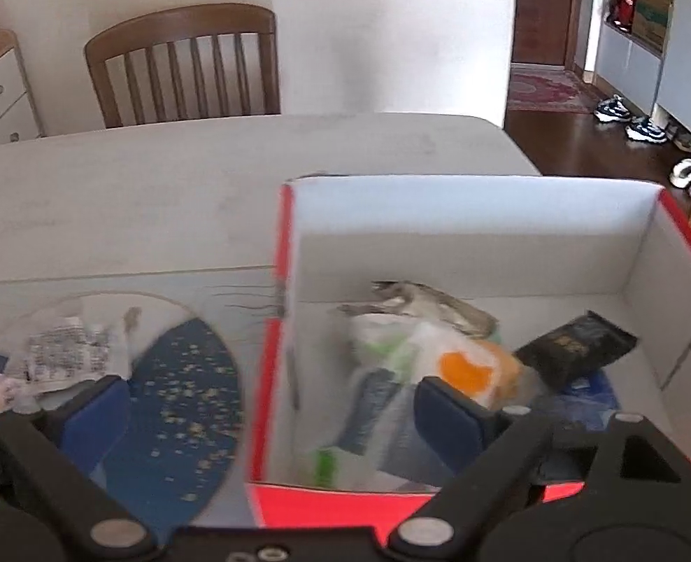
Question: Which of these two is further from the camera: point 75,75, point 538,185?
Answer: point 75,75

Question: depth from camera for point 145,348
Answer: 14.3 in

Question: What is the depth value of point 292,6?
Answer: 44.1 in

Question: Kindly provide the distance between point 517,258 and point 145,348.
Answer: 11.2 in

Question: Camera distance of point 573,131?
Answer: 90.9 in

